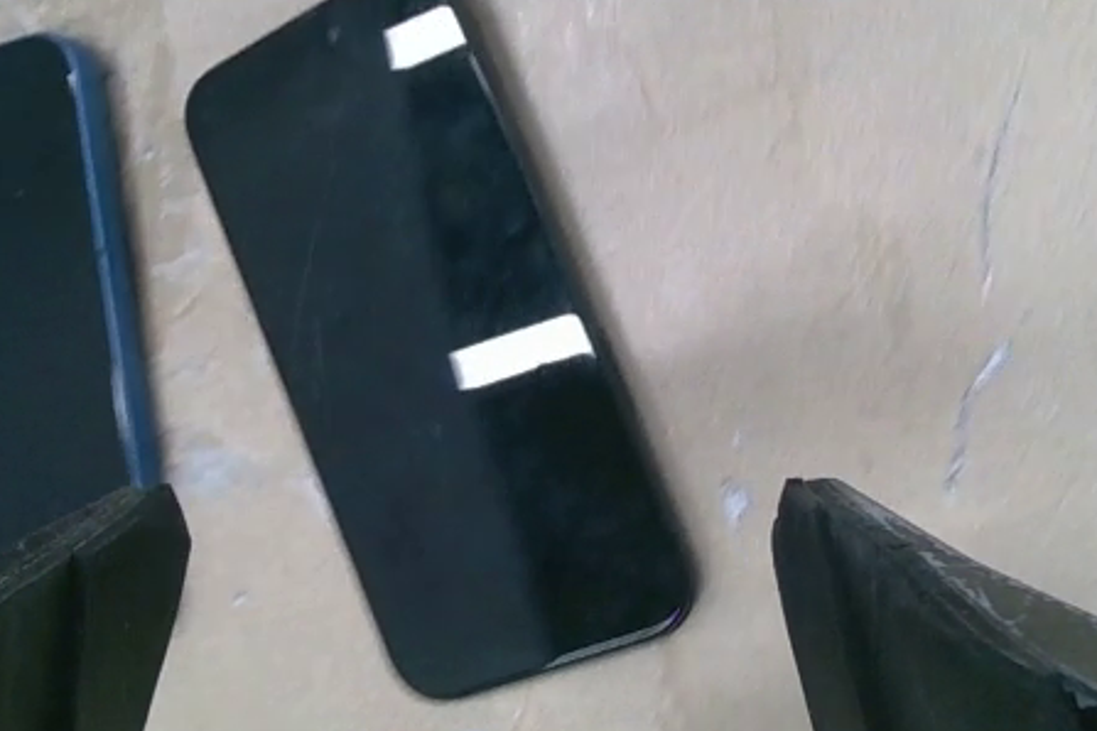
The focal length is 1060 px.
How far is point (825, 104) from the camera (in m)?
0.197
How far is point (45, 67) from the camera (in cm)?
24.5
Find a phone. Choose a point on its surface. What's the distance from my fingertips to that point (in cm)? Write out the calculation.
Where the fingertips would meet: at (483, 505), depth ≈ 14.8 cm
Phone: at (433, 329), depth ≈ 21.9 cm
Ahead = object depth − fingertip depth = 21.9 − 14.8 = 7.1 cm
Right of the fingertips ≈ -1.4 cm
Down from the fingertips ≈ -2.4 cm
Total distance = √(ahead² + right² + down²) = √(7.1² + (-1.4)² + (-2.4)²) = 7.6 cm
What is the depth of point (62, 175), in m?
0.245
